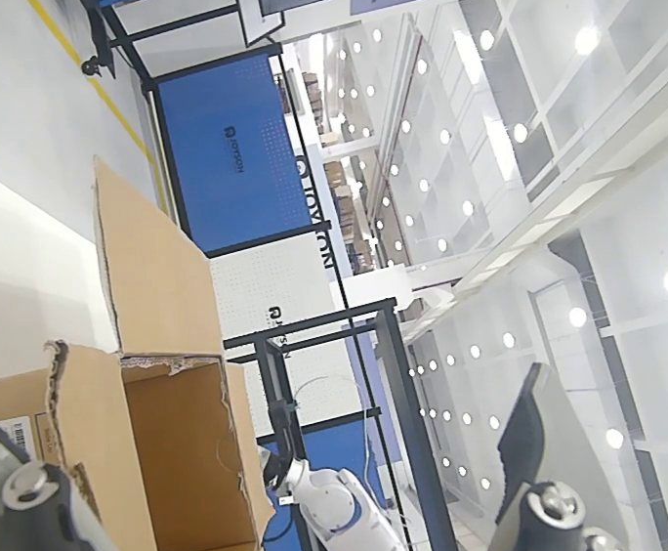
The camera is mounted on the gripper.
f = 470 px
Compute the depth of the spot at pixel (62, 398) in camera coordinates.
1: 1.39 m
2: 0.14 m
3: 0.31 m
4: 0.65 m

2

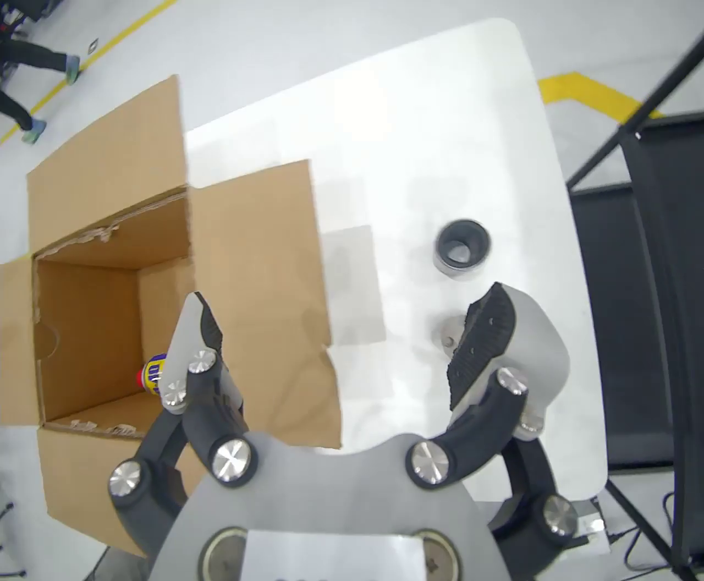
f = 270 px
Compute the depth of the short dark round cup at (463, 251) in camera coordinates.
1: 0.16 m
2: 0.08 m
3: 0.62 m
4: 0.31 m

4

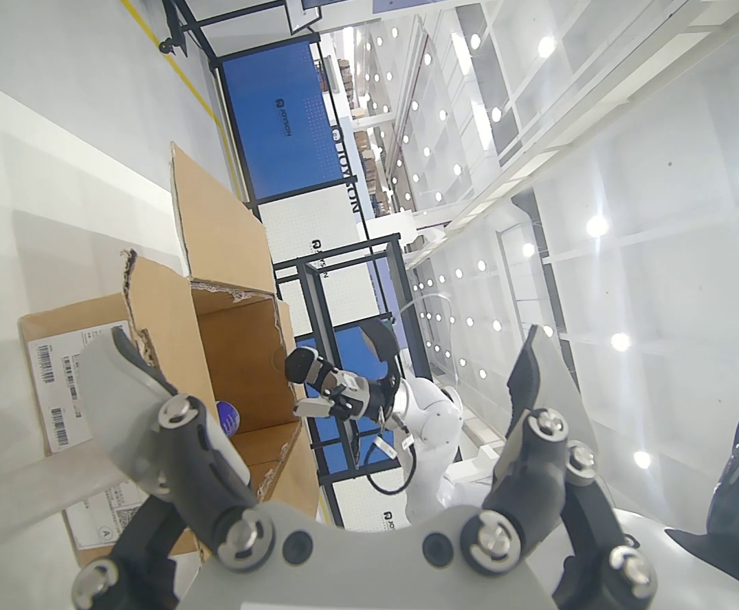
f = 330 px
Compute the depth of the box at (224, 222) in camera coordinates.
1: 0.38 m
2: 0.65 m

1

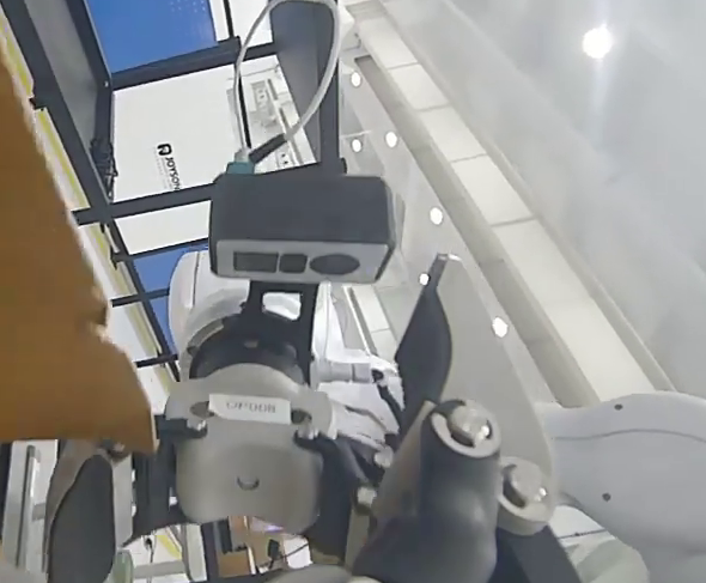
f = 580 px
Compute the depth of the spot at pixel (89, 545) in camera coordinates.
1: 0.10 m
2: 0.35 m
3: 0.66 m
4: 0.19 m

4

